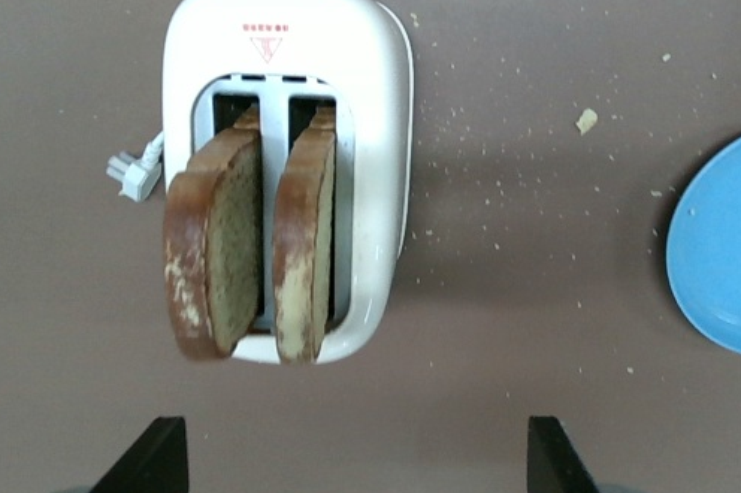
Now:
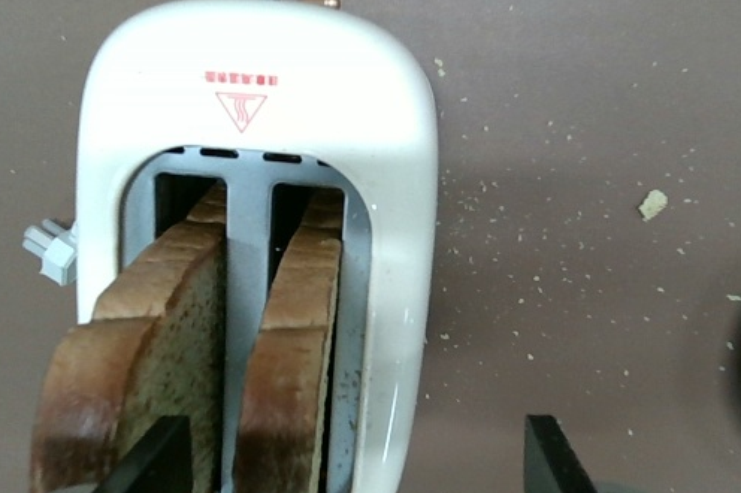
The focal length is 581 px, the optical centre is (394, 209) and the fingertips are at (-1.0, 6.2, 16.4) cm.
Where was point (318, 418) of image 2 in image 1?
[319, 216]
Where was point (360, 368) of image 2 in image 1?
[352, 219]
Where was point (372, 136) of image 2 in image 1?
[352, 61]
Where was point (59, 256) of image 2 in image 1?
[135, 177]
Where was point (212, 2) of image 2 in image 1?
out of view
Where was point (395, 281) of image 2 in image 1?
[371, 157]
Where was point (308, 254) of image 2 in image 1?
[313, 138]
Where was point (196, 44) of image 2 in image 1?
[235, 7]
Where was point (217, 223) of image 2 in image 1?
[253, 128]
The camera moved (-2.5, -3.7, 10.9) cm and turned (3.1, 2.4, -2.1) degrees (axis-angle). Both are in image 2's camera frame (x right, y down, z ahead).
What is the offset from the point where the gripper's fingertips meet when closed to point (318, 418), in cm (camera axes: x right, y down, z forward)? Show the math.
Same point in image 1: (319, 216)
Lens distortion: small
With the camera's turn undone = (319, 216) rotated by (-3.1, -2.4, 2.1) degrees = (293, 244)
Shift in y = 244 - 418 = -174 px
Pixels from centre = 244 - 209 = 35 px
Depth = (focal length * move down - pixels from centre * move ahead) / shift = (581 * (-3.7) - 35 * 10.9) / (-174) = (-2149.7 - 381.5) / (-174) = -2531.2 / (-174) = 14.5 cm
Right of the camera = (x - centre x) * depth / focal length = (318 - 394) * 14.5 / 581 = -1.9 cm
Down from the camera = (y - centre y) * depth / focal length = (418 - 209) * 14.5 / 581 = 5.2 cm
Offset = (right, down, depth) - fingertips = (-1.9, 5.2, 14.5) - (-1.0, 6.2, 16.4) = (-0.9, -1.0, -1.9) cm
Would the fingertips close on that exact spot? maybe
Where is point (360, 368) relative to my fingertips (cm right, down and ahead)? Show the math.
Same point in image 1: (352, 219)
Lens distortion: small
With the camera's turn undone = (352, 219) rotated by (-3.1, -2.4, 2.1) degrees = (326, 249)
Shift in y = 249 - 368 = -119 px
Pixels from centre = 249 - 209 = 40 px
Depth = (focal length * move down - pixels from centre * move ahead) / shift = (581 * (-3.7) - 40 * 10.9) / (-119) = (-2149.7 - 436) / (-119) = -2585.7 / (-119) = 21.7 cm
Right of the camera = (x - centre x) * depth / focal length = (360 - 394) * 21.7 / 581 = -1.3 cm
Down from the camera = (y - centre y) * depth / focal length = (368 - 209) * 21.7 / 581 = 5.9 cm
Offset = (right, down, depth) - fingertips = (-1.3, 5.9, 21.7) - (-1.0, 6.2, 16.4) = (-0.3, -0.3, 5.3) cm
Would the fingertips close on that exact spot? no
